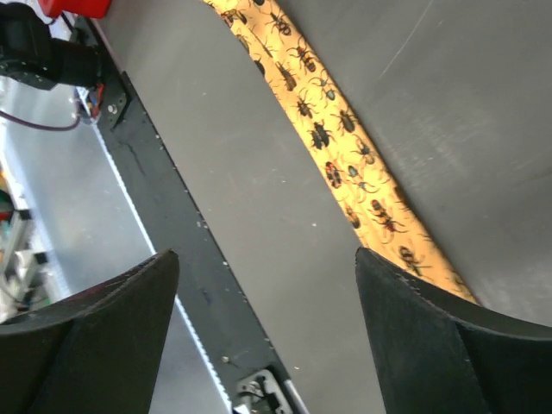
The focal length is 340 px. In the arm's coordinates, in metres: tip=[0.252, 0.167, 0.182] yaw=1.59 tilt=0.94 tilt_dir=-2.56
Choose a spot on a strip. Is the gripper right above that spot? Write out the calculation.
Strip: pixel (366, 193)
Going straight down, the gripper lands at: (384, 215)
Error right in the picture ≈ -0.017 m
Error up in the picture ≈ 0.017 m
Picture right, in the arm's axes = (cos(yaw), sin(yaw)) = (cos(1.59), sin(1.59)) = (-0.019, 1.000)
Picture up, in the arm's axes = (-sin(yaw), cos(yaw)) = (-1.000, -0.019)
Move = error right × picture right + error up × picture up = -0.017 × (-0.019, 1.000) + 0.017 × (-1.000, -0.019) = (-0.017, -0.017) m
New position = tip + move = (0.252, 0.167) + (-0.017, -0.017) = (0.235, 0.150) m
Distance to move = √((-0.017)² + (-0.017)²) = 0.024 m
Lined up (within 0.02 m)? 0.024 ≥ 0.02, so no
